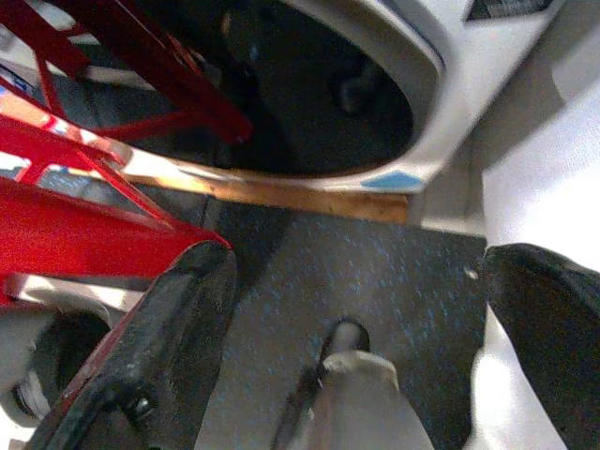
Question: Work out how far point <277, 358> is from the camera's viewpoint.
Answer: 25.0 in

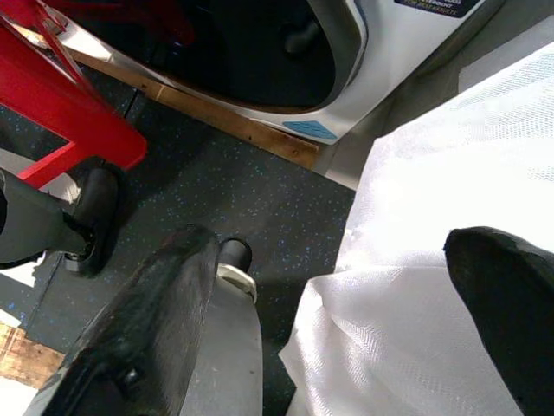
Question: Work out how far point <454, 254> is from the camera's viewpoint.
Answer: 4.0 in

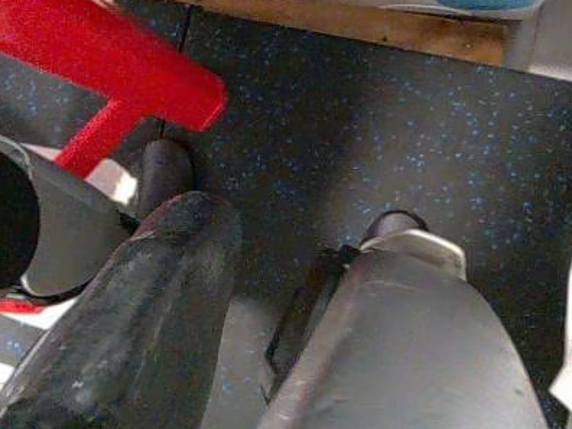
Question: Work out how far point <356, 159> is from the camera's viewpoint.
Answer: 24.7 in

